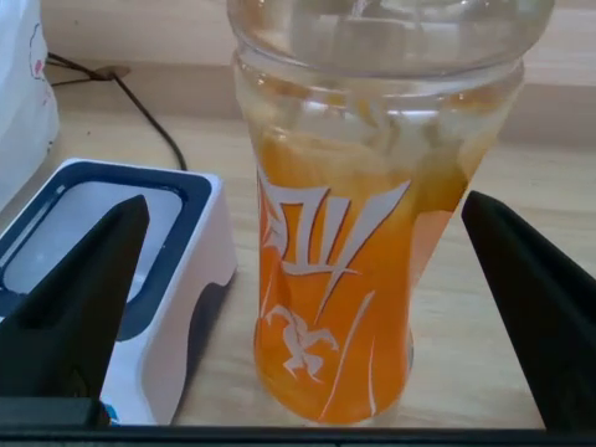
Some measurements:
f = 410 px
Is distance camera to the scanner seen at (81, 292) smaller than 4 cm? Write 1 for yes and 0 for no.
0
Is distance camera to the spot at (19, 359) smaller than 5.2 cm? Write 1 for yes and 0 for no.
0
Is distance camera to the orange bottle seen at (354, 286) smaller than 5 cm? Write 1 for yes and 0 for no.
0
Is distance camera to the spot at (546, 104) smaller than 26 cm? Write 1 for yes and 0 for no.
0
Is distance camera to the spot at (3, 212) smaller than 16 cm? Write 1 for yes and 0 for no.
0
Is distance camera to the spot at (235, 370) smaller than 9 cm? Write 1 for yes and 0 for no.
0
